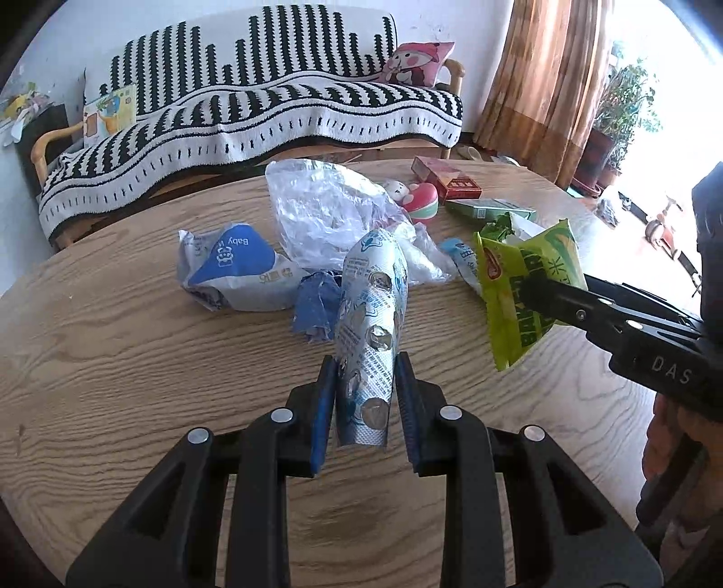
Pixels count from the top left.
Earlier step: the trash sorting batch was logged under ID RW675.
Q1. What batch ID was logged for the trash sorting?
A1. RW675

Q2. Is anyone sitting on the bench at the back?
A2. No, it's empty.

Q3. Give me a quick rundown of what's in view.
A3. Two black gripper jaws are around a silver and blue foil wrapper, with more wrappers, clear plastic and small boxes behind it on a table. On the right, a hand holds a second black gripper marked DAS that has a green packet in its jaws. A bench with a black-and-white patterned cover, an orange-brown curtain and a potted plant are in the background.

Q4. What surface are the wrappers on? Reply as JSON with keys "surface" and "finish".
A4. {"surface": "table", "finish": "wood grain"}

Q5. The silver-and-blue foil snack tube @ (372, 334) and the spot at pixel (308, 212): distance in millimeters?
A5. 78

